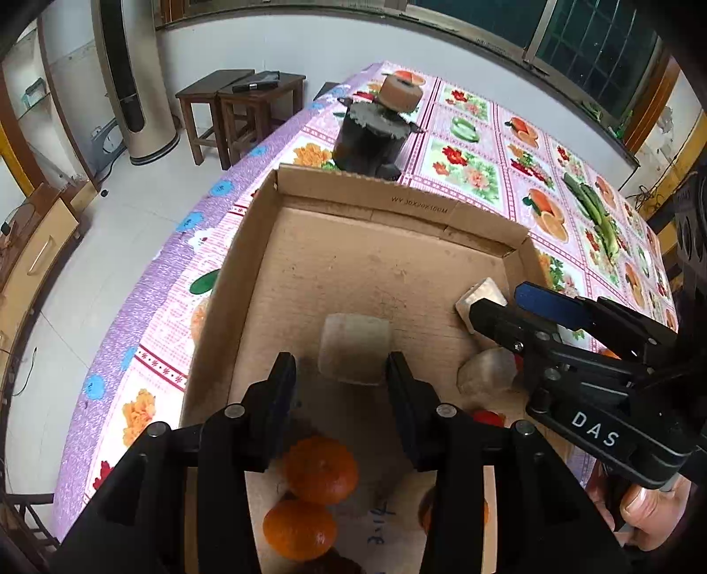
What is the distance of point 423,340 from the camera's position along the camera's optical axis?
0.525 feet

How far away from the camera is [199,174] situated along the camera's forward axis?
1.249 m

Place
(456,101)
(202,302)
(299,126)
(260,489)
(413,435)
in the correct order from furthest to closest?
(456,101)
(299,126)
(202,302)
(260,489)
(413,435)

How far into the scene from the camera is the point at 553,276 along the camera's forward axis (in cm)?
21.4

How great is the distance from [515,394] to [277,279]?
0.180m

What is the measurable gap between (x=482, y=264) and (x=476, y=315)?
3.41 inches

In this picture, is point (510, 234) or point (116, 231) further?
point (116, 231)

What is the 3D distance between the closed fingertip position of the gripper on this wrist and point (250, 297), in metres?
0.066

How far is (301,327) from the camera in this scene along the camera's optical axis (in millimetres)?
153

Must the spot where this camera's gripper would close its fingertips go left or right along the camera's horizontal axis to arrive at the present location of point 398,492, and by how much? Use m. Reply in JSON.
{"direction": "right", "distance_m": 0.032}

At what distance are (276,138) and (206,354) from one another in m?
0.225

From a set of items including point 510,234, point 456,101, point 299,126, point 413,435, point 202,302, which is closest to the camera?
point 413,435

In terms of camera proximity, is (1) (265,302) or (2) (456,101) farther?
(2) (456,101)

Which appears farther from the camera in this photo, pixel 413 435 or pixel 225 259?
pixel 225 259

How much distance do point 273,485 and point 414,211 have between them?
0.191 m

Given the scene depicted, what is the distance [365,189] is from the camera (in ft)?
0.560

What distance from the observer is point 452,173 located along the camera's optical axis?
0.855ft

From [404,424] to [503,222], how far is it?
17.0 cm

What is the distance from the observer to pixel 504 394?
0.494 feet

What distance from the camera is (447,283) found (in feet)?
0.602

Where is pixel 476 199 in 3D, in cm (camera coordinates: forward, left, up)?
(24.5, -14.0, 9.2)

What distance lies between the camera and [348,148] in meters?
0.208

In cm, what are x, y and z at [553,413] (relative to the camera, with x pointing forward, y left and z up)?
(6.4, -7.2, -4.2)

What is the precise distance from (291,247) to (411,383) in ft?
0.395

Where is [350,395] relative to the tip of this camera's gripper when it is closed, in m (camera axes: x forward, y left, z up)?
(0.008, -0.006, -0.022)

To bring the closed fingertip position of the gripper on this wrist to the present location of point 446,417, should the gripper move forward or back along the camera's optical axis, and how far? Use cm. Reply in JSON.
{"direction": "back", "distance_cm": 5.9}

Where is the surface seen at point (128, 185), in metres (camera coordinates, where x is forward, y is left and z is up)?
(1.182, 1.274, 0.629)
